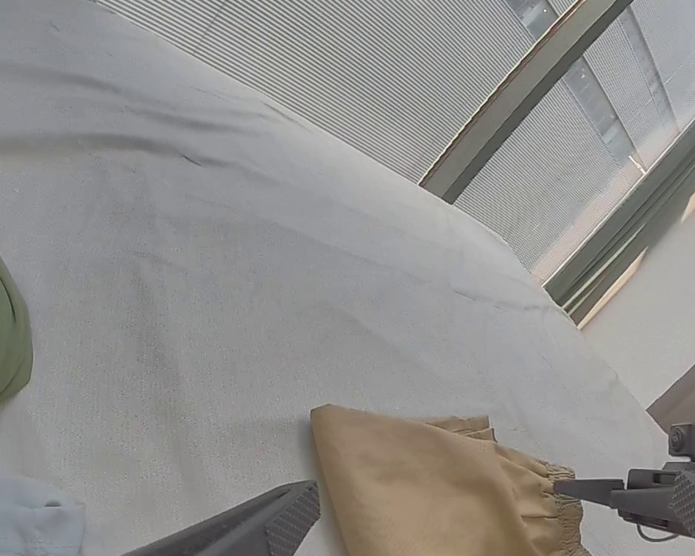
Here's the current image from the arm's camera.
The point at <157, 222> is at a depth of 375 millimetres.
Of the point at <184, 356> and the point at <690, 395>, the one sitting further away is the point at <690, 395>.
From the viewpoint of this photo, the point at <575, 135> is 1384 millimetres away.
Between the point at <431, 364> and the point at <676, 407>, the lens is nearest to the point at <431, 364>.
The point at <545, 4> appears at a camera distance of 1096 millimetres.
The point at <184, 356> lies at a distance from the point at <690, 395> of about 2730 millimetres.
The point at <431, 364> and the point at <575, 135> sit about 1458 millimetres from each other.
